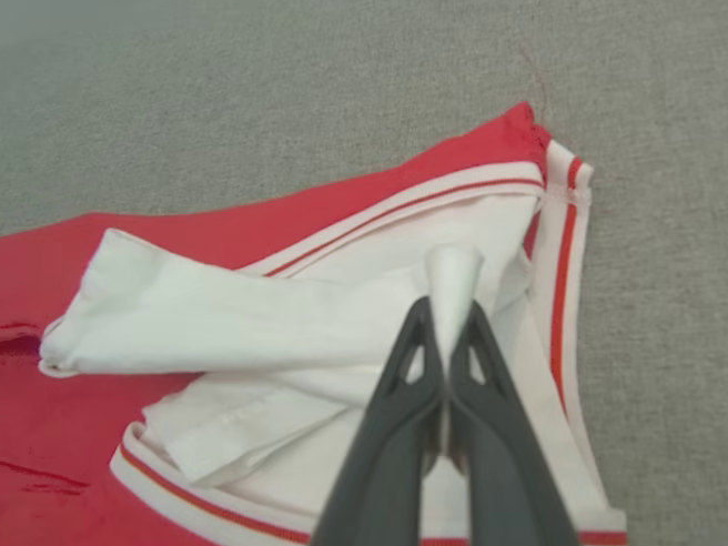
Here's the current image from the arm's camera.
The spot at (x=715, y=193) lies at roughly 15.9 cm from the camera.
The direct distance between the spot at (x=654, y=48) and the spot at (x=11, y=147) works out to 34.6 cm.
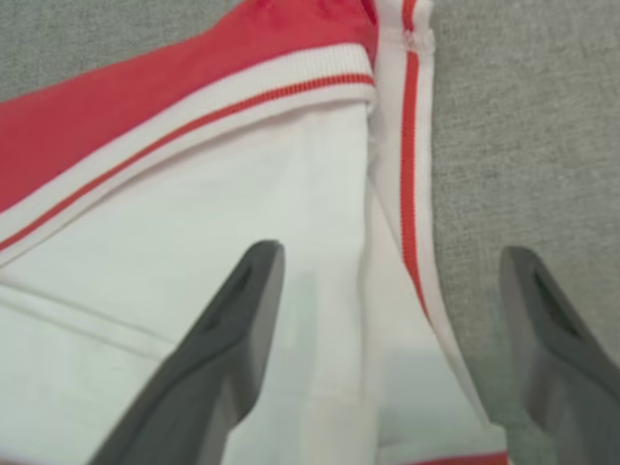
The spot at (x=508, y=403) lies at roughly 11.8 cm from the camera.
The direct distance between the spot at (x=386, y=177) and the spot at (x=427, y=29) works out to 4.0 cm.
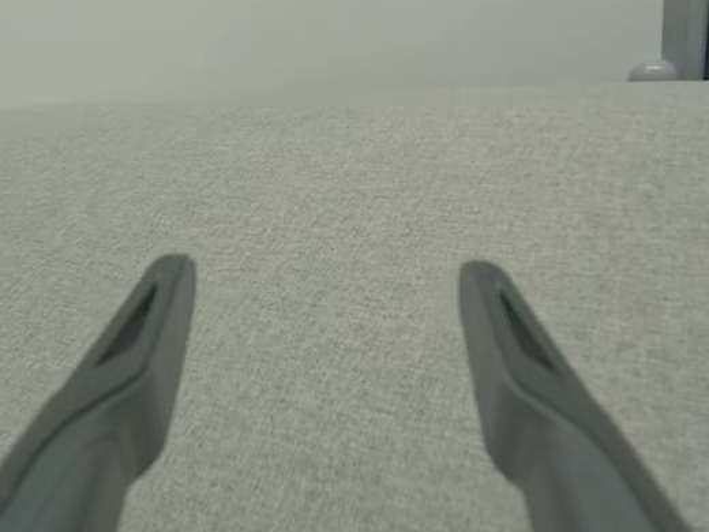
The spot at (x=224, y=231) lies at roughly 27.9 cm from the camera.
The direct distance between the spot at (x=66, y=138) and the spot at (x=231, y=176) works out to 17.8 cm.
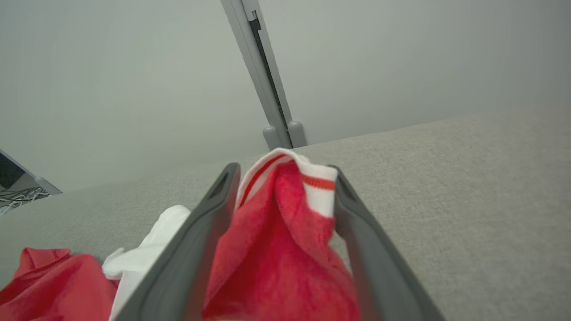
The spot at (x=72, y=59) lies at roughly 49.8 cm from the camera.
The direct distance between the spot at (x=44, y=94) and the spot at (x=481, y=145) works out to 94.9 cm.
